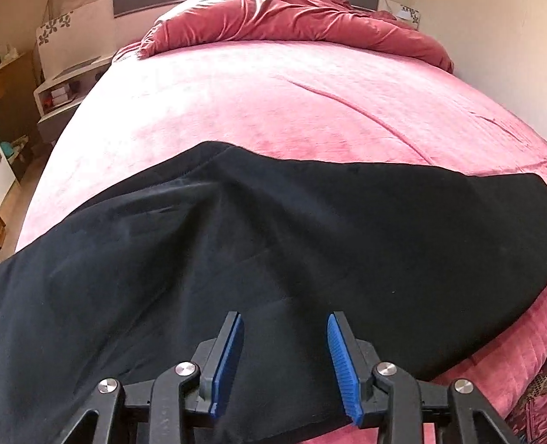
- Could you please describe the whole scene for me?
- The photo shows a bed with pink bedding and a large piece of black fabric spread over the near part of it. A darker pink bundle of fabric lies at the far end, and a pale shelf unit stands to the left. Two dark gripper fingers with blue inner surfaces reach in from the bottom edge.
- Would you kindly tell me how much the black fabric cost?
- I'm sorry, but the photo doesn't show what the black fabric cost.
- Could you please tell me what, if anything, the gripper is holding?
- Nothing between its fingers.
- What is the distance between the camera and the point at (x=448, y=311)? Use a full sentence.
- From the viewpoint of this photo, the point at (x=448, y=311) is 6.3 inches away.
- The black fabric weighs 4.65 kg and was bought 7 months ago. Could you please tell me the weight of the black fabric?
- The black fabric weighs 4.65 kg.
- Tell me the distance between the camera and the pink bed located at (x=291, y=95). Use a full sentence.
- From the look of it, the pink bed located at (x=291, y=95) is 17.4 inches from the camera.
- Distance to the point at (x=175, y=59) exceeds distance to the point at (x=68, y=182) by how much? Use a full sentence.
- Relative to the camera, the point at (x=175, y=59) is deeper than the point at (x=68, y=182) by 16.2 inches.
